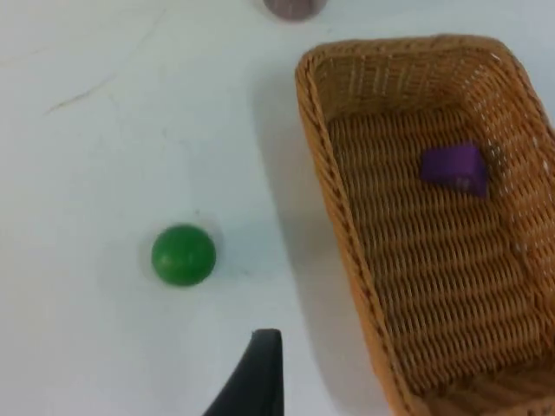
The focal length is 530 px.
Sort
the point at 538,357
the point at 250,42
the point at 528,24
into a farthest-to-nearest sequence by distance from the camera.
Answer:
the point at 528,24 > the point at 250,42 > the point at 538,357

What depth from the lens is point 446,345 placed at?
405 millimetres

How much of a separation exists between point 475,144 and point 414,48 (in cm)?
10.7

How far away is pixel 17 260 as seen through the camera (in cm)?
37.1

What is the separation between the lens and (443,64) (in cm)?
45.6

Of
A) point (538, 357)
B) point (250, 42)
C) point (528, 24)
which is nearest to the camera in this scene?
point (538, 357)

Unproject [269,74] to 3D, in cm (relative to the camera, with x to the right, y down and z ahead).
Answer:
(-1.0, -12.8, 47.6)

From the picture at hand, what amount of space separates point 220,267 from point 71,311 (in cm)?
10.7

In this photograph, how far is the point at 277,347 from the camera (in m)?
0.135

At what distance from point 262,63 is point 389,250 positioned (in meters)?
0.202

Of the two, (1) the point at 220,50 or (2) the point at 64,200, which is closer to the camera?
(2) the point at 64,200

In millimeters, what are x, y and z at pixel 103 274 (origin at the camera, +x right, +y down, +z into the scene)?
(-126, 40, 380)

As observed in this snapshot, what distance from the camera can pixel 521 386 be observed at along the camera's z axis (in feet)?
1.220

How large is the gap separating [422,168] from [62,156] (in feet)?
0.958

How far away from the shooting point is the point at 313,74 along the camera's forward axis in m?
0.404

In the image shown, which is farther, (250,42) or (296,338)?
(250,42)

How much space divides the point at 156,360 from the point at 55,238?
0.113 m

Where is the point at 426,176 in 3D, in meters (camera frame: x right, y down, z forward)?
(0.124, -0.035, 0.454)

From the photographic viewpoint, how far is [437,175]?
0.448 m

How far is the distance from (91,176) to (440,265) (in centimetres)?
28.1

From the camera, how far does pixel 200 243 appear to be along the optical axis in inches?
14.45

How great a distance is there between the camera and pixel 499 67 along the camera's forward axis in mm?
455
